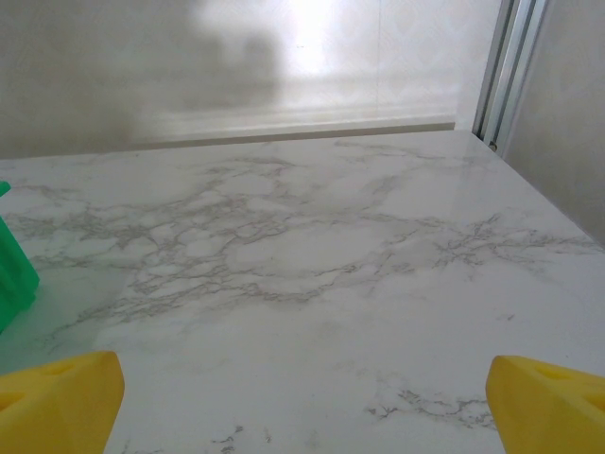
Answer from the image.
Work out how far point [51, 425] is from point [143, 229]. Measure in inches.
Close to 10.5 in.
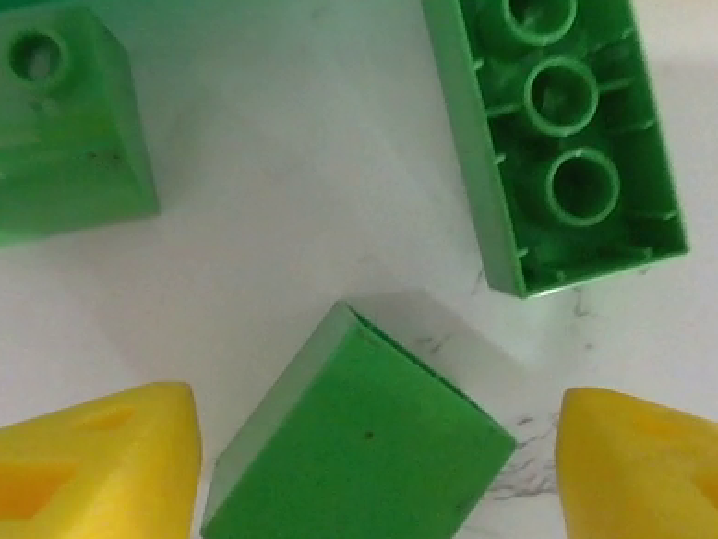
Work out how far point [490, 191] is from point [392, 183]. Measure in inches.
Close to 0.9 in.
